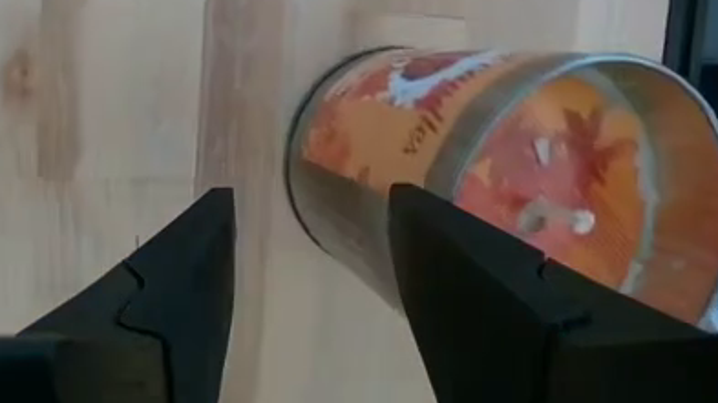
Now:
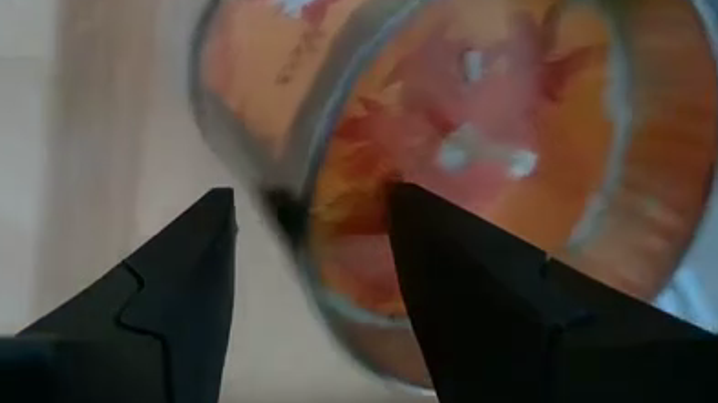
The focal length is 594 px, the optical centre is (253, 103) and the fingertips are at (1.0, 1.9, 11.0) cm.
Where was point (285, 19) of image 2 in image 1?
[399, 108]
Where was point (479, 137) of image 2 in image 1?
[550, 204]
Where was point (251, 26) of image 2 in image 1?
[360, 114]
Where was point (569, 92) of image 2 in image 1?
[612, 173]
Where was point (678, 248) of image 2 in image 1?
[707, 297]
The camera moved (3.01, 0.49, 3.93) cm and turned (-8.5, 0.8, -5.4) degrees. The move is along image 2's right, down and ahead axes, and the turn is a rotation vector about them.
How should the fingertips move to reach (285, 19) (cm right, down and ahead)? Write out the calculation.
In image 1: (399, 108)
Lens distortion: small
Without the rotation = (399, 108) rotated by (8.5, -0.8, 5.4) degrees = (394, 33)
Shift in x = 394 - 285 = 109 px
Pixels from centre = 394 - 253 = 141 px
Depth = (focal length × move right - pixels from centre × move ahead) / shift = (594 × 3.01 - 141 × 3.93) / 109 = (1787.94 - 554.13) / 109 = 1233.81 / 109 = 11.3 cm
Right of the camera = (x - centre x) × depth / focal length = (285 - 253) × 11.3 / 594 = 0.6 cm
Down from the camera = (y - centre y) × depth / focal length = (19 - 103) × 11.3 / 594 = -1.6 cm
From the fingertips = (right, down, depth) - fingertips = (0.6, -1.6, 11.3) - (1.0, 1.9, 11.0) = (-0.4, -3.5, 0.3) cm
If I closed now, would that point be between the fingertips? no
